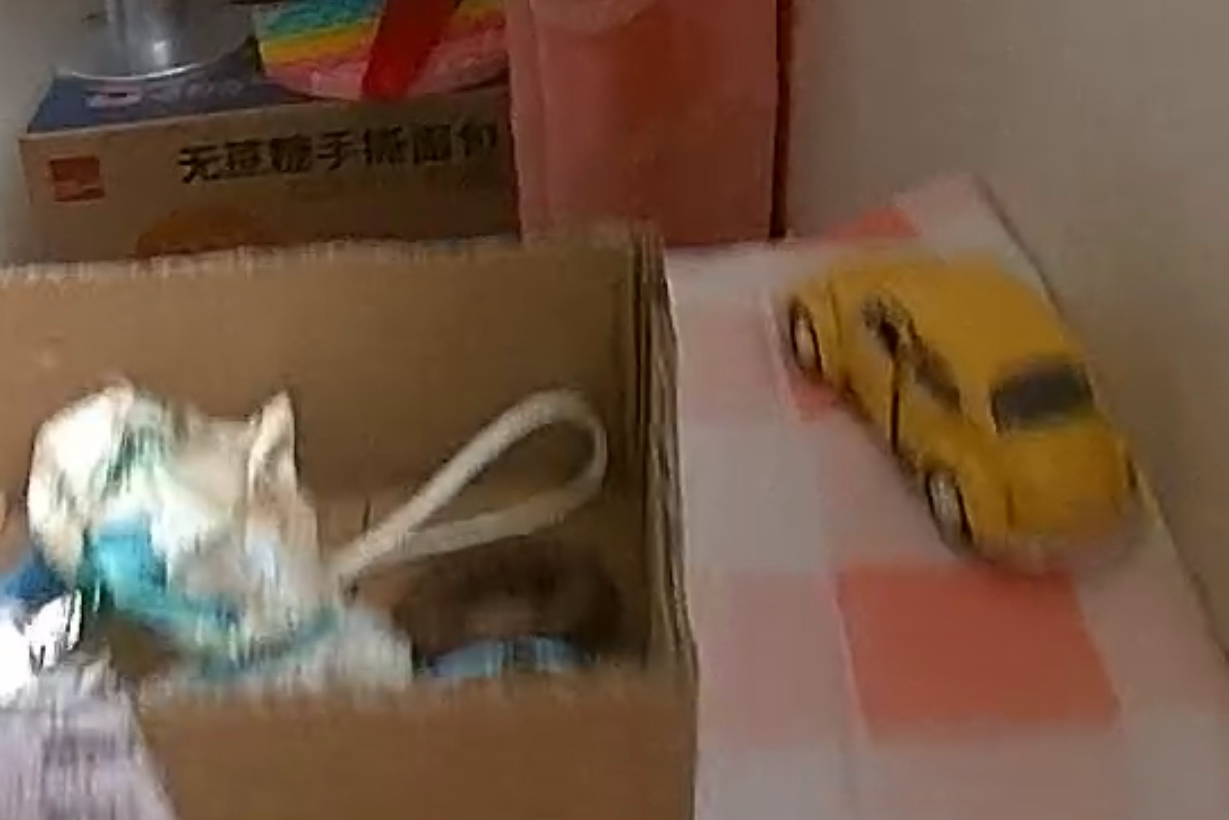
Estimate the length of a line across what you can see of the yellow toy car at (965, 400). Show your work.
Real size ≈ 5.2 cm
Opposite edges: (897, 461), (1059, 319)
Size in pixels = sqrt((1059 - 897)^2 + (461 - 319)^2) = 215 px
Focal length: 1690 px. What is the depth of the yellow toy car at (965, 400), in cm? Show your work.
Distance = focal length * real size / size in pixels = 1690 * 5.2 / 215 = 40.9 cm
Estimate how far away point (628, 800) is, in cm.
28.7
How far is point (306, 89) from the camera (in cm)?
103.0
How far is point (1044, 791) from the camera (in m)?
0.328
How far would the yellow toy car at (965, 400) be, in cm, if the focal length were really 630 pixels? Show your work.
Distance = focal length * real size / size in pixels = 630 * 5.2 / 215 = 15.2 cm
